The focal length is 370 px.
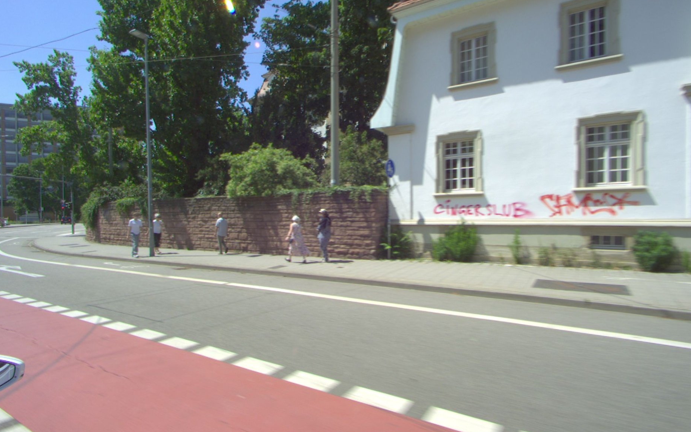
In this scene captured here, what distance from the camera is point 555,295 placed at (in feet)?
23.0

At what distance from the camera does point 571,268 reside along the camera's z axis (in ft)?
31.9

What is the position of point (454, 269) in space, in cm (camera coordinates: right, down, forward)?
(303, 142, 1013)

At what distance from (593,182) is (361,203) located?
668 centimetres

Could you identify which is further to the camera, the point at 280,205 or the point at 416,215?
the point at 280,205

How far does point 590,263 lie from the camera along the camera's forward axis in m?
9.55

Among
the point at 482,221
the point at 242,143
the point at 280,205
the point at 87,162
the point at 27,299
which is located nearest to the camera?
the point at 27,299

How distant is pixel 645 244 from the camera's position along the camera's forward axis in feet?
29.1

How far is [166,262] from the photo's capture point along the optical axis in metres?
13.3

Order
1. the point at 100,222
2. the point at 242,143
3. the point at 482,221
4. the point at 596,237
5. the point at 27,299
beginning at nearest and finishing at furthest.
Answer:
the point at 27,299 → the point at 596,237 → the point at 482,221 → the point at 242,143 → the point at 100,222

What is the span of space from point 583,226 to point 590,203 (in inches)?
23.9

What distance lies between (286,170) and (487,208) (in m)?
8.07

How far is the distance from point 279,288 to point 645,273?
878 cm

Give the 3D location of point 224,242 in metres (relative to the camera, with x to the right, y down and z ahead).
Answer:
(-5.00, 1.04, 15.23)

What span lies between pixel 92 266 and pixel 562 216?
1511cm

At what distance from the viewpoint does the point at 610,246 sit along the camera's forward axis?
9.54 meters

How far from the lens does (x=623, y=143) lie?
946 centimetres

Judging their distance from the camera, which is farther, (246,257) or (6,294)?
(246,257)

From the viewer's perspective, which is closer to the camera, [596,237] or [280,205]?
[596,237]

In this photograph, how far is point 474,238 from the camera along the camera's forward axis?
36.4 ft

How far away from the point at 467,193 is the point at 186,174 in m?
15.7

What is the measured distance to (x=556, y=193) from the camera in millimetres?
10131

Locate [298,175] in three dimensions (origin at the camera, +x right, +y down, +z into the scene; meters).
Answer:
(-1.95, -1.64, 15.35)
